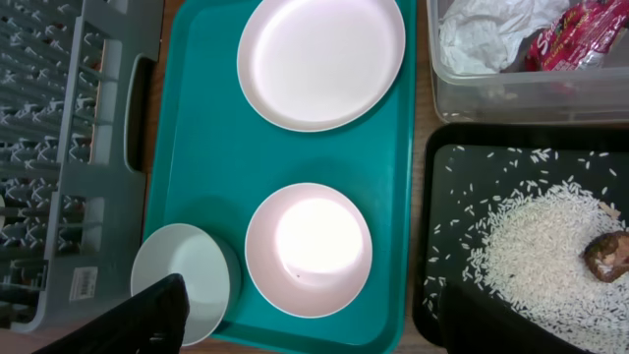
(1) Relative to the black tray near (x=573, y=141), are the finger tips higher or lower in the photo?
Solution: The finger tips are lower in the photo.
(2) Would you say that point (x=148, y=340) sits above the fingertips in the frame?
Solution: No.
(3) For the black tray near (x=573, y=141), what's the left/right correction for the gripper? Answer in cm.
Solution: The sideways correction needed to align the end effector with the black tray near (x=573, y=141) is 23 cm to the right.
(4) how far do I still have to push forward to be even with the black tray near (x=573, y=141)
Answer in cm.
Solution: To be level with the black tray near (x=573, y=141), the gripper must still advance 19 cm.
